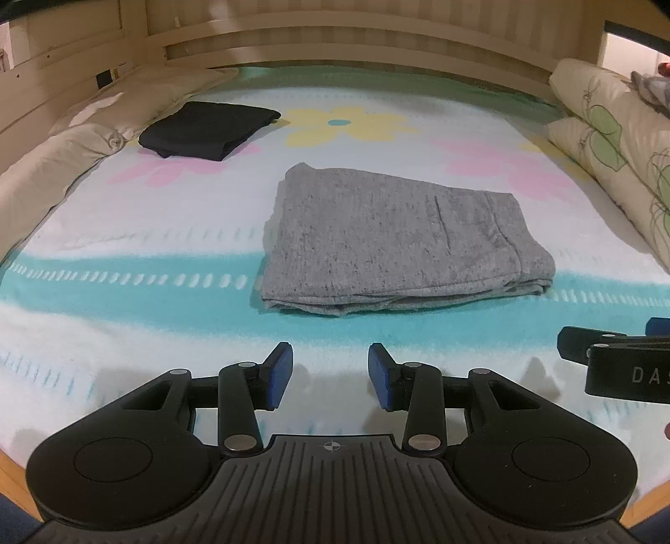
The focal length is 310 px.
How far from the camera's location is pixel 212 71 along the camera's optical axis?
3.131 feet

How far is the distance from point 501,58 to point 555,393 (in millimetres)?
1252

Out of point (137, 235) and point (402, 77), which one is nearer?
point (137, 235)

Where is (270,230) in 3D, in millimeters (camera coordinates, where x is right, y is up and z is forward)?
(-76, 62, 345)

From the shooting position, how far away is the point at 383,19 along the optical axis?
0.82m

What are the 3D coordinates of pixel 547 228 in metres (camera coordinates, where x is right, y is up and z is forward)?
(0.296, 0.081, 0.368)

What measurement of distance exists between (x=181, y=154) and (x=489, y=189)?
0.54 meters

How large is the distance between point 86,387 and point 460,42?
4.481 ft

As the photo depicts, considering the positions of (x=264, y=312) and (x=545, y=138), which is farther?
(x=545, y=138)

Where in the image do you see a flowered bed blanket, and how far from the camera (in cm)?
(126, 318), 25.5 cm

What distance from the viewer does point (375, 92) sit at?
79.9 cm

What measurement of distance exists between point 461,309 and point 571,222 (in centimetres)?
30.5

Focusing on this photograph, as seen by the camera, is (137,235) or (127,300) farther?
(137,235)

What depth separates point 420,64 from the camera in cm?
93.9

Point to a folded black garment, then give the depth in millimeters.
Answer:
(207, 130), 518 millimeters

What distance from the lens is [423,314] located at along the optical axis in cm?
26.5

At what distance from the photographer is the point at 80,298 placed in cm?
26.8

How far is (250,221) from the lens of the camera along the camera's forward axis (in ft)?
1.17

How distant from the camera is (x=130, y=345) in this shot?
9.29 inches
